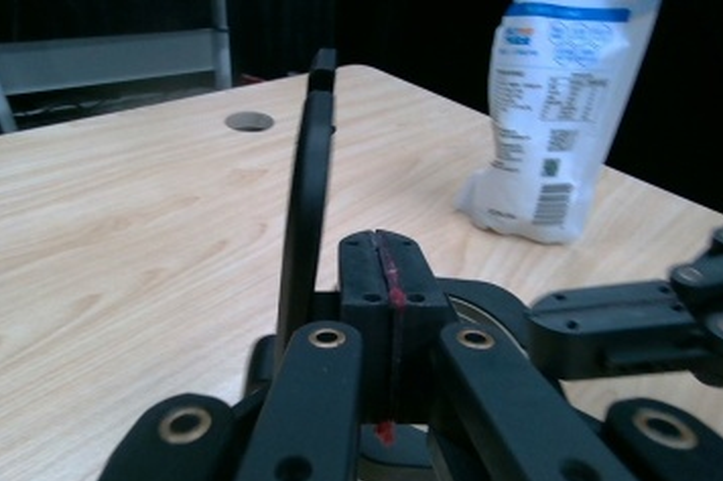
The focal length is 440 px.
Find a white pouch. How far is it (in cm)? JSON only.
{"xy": [569, 45], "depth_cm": 26.0}
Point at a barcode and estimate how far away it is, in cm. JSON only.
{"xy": [553, 199], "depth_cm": 31.0}
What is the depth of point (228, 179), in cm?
35.9
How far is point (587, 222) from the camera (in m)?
0.363
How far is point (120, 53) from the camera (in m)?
1.435
